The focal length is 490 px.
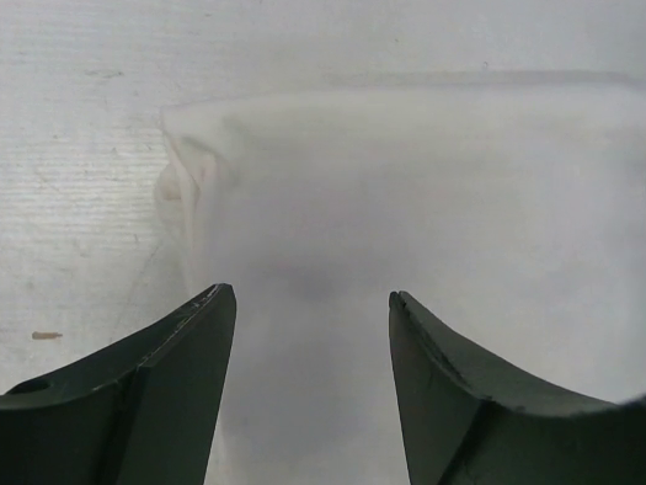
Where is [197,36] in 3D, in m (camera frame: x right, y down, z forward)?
(-0.059, -0.098, 0.229)

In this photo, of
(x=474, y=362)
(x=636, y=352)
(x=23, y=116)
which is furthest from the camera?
(x=636, y=352)

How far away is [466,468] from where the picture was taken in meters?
0.068

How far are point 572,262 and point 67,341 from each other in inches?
10.98

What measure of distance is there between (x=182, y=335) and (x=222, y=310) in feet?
0.115

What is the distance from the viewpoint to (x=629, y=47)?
0.946 ft

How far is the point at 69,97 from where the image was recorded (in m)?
0.218

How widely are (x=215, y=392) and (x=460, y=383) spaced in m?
0.076

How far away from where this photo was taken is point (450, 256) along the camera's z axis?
269 millimetres

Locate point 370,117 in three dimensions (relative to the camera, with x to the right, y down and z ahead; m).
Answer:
(0.025, -0.065, 0.252)

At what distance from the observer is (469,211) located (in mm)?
270

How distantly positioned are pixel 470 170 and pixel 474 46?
6.8cm

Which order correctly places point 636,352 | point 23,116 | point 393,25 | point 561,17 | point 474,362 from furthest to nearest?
1. point 636,352
2. point 561,17
3. point 393,25
4. point 23,116
5. point 474,362

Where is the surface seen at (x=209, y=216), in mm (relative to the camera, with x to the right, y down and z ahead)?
(-55, -13, 236)

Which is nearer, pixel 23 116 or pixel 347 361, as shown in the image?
pixel 23 116

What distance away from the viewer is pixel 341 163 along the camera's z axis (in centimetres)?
25.0

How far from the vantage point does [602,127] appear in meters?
0.287

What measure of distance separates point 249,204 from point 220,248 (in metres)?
0.025

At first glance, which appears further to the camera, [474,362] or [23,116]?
[23,116]

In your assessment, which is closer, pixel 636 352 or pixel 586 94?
pixel 586 94

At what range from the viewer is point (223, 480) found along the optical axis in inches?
9.67

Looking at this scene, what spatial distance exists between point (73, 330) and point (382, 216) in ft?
0.528

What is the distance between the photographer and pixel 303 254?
0.248 m
